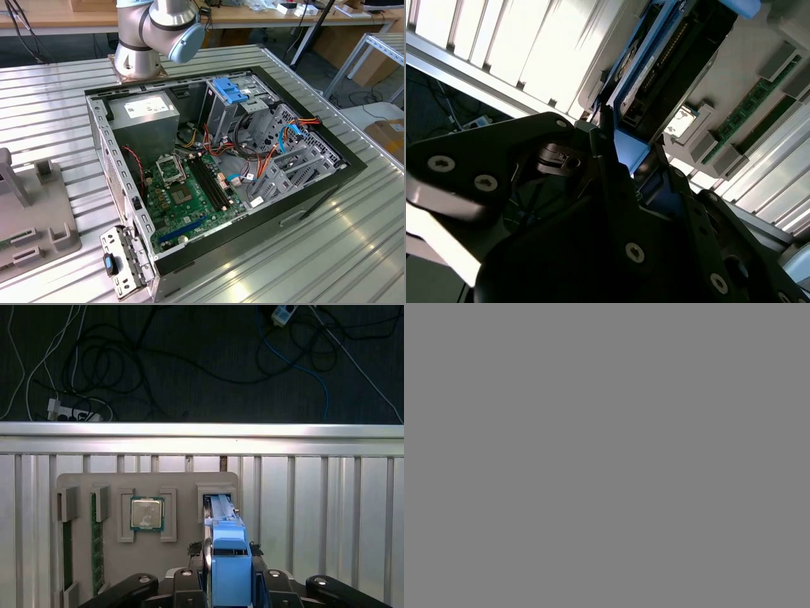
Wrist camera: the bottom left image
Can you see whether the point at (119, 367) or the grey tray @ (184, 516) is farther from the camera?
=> the point at (119, 367)
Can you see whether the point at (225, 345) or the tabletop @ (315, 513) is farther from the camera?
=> the point at (225, 345)
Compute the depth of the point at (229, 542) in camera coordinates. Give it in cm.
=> 13.3 cm
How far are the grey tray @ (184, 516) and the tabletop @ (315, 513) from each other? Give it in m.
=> 0.155 m
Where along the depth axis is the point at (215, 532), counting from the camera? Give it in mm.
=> 139 mm
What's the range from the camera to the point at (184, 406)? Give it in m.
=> 1.090 m
